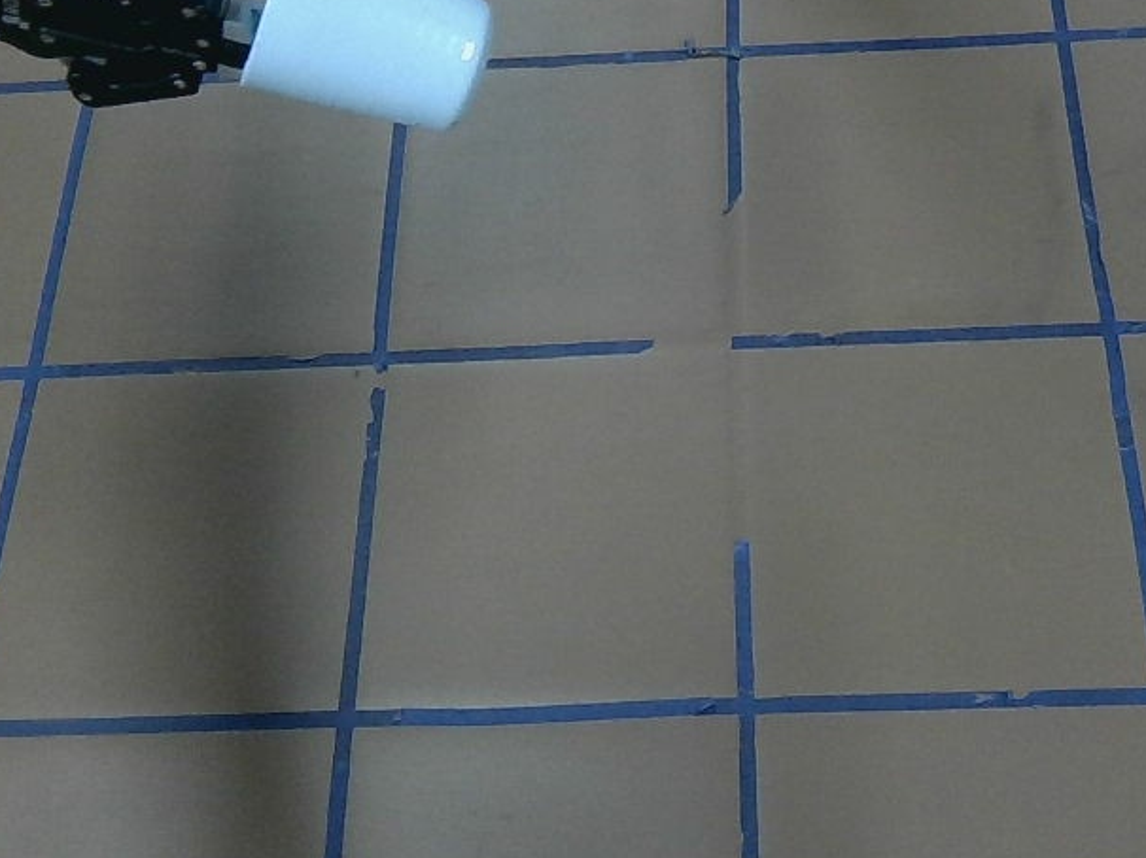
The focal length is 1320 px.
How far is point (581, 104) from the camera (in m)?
0.97
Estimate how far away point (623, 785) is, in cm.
77.1
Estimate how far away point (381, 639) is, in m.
0.81
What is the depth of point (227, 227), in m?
0.94
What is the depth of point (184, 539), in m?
0.85
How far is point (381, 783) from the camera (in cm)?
77.7
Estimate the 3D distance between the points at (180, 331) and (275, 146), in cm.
15.9
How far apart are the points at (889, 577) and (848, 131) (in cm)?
32.8
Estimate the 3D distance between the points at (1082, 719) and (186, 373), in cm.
62.2
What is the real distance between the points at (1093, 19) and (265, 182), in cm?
62.0
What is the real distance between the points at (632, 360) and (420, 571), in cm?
19.4
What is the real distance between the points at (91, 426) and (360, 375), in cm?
17.9
